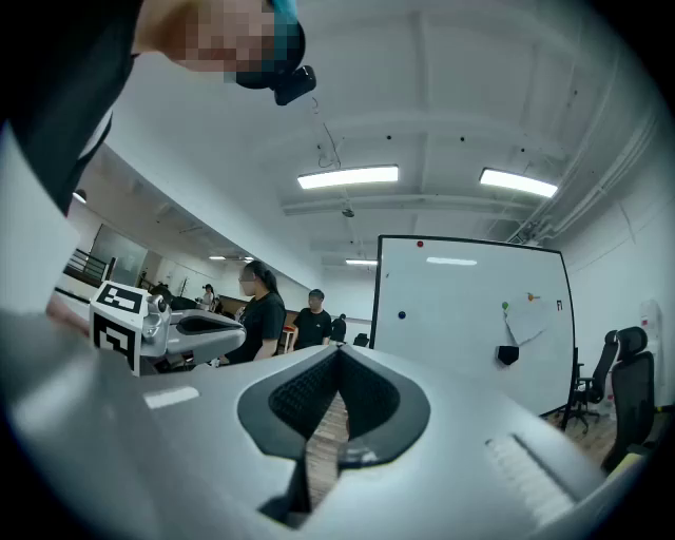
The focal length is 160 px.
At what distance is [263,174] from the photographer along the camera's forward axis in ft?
9.106

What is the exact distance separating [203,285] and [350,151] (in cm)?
586.8

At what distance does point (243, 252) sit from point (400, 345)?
3.375m

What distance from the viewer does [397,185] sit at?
2.662 meters

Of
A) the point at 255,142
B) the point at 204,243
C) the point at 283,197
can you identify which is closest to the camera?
the point at 255,142

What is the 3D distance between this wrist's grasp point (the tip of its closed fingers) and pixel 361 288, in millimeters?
5626

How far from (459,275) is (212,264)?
643.5cm

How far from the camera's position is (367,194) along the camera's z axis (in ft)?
9.869

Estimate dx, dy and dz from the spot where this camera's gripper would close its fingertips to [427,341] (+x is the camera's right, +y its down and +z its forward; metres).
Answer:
(0.372, 0.247, 0.469)

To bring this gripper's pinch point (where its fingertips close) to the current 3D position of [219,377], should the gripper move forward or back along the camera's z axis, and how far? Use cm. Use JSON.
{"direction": "back", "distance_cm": 5.4}

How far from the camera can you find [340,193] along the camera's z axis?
9.888 ft

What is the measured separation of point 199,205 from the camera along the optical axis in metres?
1.845

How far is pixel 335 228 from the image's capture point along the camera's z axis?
4146 millimetres

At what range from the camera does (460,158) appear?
5.964ft

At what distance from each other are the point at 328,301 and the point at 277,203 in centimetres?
370.4

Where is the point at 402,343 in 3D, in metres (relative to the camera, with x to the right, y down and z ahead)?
(0.260, 0.308, 0.597)

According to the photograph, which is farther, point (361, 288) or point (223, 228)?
point (361, 288)

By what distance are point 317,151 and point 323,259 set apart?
3839 mm

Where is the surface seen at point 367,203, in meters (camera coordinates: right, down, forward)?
(0.591, -1.366, 3.152)

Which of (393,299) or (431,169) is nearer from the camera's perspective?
(393,299)

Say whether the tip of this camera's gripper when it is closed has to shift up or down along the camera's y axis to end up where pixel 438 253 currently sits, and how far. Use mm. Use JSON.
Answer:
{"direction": "up", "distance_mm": 126}

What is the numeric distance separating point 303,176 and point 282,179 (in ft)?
4.464

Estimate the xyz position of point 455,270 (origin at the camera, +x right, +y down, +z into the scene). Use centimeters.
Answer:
(54.3, 0.9, 65.2)

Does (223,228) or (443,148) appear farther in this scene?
(223,228)

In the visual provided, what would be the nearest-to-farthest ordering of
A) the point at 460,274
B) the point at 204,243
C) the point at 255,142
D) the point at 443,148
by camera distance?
the point at 460,274 → the point at 443,148 → the point at 255,142 → the point at 204,243

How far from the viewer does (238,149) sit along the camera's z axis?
212.4 centimetres

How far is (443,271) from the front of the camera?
66.5 cm
